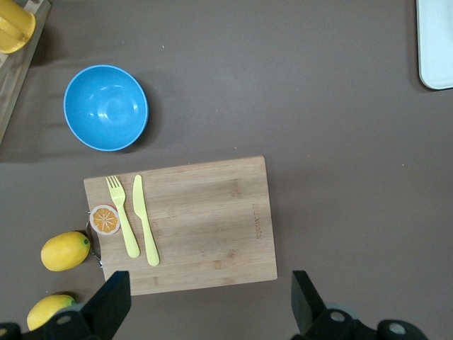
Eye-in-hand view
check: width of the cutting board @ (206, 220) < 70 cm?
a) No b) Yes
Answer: b
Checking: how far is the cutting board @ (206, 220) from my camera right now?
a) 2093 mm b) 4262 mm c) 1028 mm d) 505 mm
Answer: d
